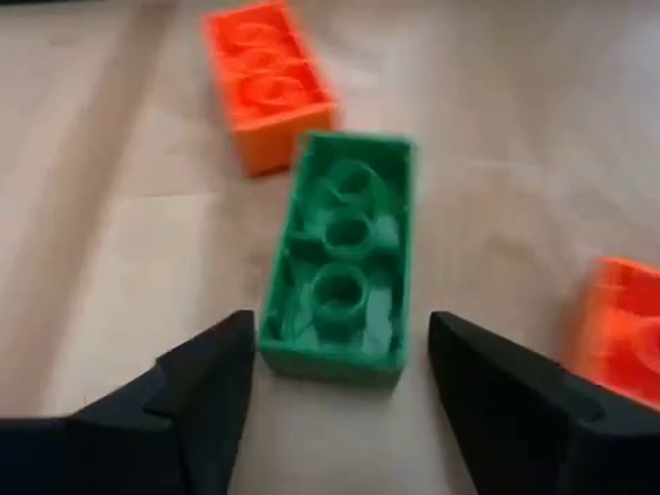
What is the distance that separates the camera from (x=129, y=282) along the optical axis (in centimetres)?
12.5

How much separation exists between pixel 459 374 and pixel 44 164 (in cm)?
15.0

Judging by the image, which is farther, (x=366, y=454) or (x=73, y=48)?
(x=73, y=48)

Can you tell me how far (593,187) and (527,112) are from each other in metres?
0.035

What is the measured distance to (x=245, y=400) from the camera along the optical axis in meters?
0.091

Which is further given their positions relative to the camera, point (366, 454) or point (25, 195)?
point (25, 195)

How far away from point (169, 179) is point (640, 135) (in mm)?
153

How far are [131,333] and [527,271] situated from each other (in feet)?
0.355

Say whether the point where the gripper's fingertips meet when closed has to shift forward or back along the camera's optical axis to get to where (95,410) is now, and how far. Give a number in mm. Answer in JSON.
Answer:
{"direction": "back", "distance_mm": 52}

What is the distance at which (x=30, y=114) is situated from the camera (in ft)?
0.541

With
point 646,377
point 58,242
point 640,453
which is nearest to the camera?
point 640,453

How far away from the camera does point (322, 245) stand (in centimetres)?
10.6

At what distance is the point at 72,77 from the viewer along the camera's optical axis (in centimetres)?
17.5

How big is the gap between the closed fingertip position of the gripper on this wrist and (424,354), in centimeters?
2.0

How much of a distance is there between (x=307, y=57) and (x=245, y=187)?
4.7cm

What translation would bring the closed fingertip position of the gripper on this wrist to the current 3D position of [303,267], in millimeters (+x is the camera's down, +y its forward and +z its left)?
(-14, 1, 12)

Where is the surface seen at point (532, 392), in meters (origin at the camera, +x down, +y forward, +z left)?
(0.022, 0.068, -0.030)

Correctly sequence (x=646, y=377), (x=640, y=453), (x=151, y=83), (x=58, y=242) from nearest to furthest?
(x=640, y=453) → (x=646, y=377) → (x=58, y=242) → (x=151, y=83)

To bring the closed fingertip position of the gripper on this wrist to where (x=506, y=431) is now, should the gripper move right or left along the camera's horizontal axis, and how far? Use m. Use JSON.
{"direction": "right", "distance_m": 0.025}

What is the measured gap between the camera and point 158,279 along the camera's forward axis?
126mm

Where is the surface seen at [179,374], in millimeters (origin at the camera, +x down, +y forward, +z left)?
(20, 69, 24)

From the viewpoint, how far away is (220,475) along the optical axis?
0.076 m

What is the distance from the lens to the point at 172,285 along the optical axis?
0.125 metres

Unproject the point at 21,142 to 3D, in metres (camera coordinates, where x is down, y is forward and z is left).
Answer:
(-0.039, 0.157, 0.113)

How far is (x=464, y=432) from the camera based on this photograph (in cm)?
9.1

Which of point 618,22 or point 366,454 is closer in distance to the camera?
point 366,454

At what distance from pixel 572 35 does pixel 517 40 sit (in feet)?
0.069
